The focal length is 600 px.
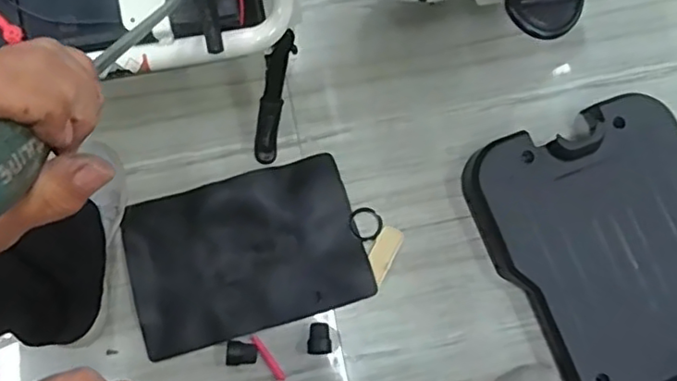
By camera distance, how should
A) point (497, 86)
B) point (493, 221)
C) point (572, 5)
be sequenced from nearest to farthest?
point (572, 5), point (493, 221), point (497, 86)

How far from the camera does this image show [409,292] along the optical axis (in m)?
0.77

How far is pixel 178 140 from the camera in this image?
31.62 inches

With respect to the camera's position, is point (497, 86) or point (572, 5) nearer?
point (572, 5)

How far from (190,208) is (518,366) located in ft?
1.49

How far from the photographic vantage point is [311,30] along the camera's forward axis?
83.8 cm

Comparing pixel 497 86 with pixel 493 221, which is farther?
pixel 497 86

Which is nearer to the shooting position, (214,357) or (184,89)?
(214,357)

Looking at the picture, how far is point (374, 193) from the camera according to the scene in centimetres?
79.8

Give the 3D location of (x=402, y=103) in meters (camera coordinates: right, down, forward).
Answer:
(0.087, -0.119, 0.827)

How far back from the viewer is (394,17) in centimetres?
85.0

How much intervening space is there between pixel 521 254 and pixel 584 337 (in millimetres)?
123

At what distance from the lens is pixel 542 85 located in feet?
2.79

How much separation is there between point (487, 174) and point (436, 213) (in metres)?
0.09

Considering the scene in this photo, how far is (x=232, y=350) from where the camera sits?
0.73 metres

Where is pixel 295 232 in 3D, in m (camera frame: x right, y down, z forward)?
(-0.056, 0.054, 0.777)

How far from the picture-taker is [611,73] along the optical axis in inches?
33.98

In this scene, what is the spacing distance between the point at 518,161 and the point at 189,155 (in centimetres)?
42.6

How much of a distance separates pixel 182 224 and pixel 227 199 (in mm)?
65

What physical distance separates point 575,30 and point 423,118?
0.27m

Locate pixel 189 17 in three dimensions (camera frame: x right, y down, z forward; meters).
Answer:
(-0.141, -0.163, 0.563)

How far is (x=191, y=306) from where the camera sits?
0.75m

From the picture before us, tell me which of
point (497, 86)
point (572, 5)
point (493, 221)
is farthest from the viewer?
point (497, 86)
